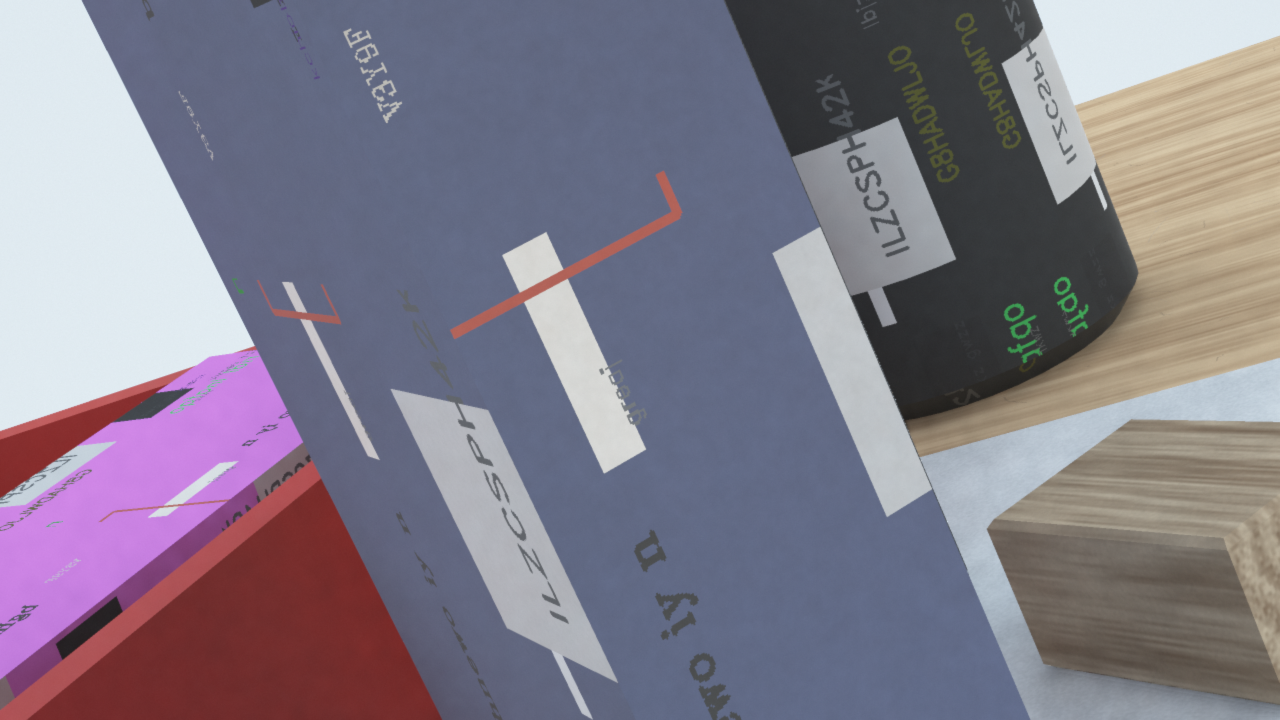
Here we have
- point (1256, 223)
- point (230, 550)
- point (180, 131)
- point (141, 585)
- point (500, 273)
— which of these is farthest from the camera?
point (1256, 223)

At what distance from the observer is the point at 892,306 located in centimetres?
46.6

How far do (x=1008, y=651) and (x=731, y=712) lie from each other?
150mm

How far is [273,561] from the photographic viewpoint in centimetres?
31.9

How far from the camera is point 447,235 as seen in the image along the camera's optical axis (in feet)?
0.635

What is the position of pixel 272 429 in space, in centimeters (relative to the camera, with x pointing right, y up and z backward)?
(-6.8, -1.3, -38.7)

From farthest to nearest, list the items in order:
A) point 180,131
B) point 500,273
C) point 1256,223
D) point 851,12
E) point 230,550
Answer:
point 1256,223 > point 851,12 > point 230,550 > point 180,131 > point 500,273

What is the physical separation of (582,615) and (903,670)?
0.119ft

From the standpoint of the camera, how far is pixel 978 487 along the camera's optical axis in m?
0.423

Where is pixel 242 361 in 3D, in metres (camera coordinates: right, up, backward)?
(-0.084, 0.000, -0.440)

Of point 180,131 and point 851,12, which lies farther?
point 851,12

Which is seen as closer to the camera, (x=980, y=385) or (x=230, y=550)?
(x=230, y=550)

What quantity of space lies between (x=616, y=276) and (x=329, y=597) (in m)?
0.143

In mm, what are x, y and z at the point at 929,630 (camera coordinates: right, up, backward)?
(30, -28, -217)

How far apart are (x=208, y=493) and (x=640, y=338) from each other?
178 millimetres

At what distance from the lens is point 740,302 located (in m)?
0.206

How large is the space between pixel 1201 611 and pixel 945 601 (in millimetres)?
93

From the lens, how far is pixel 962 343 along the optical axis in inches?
18.31

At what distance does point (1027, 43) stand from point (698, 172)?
0.280 metres

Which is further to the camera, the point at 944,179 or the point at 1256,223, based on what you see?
the point at 1256,223

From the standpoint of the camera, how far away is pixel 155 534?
0.349 meters

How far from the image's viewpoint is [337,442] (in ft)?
0.861

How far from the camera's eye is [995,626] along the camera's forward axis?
0.359 m
